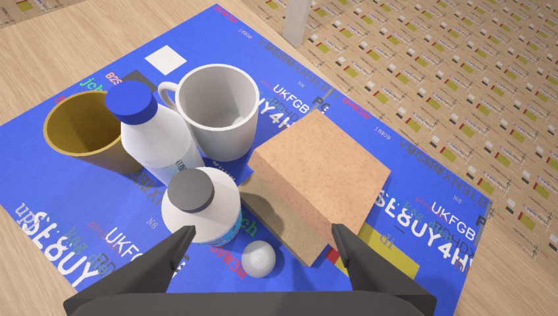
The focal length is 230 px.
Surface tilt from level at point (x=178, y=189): 0 deg
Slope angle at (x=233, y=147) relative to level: 88 deg
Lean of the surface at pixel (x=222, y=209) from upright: 34 deg
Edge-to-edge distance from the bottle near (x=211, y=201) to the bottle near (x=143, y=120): 0.015 m
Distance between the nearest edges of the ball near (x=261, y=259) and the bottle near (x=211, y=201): 0.020 m
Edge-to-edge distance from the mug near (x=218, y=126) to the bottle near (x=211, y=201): 0.044 m
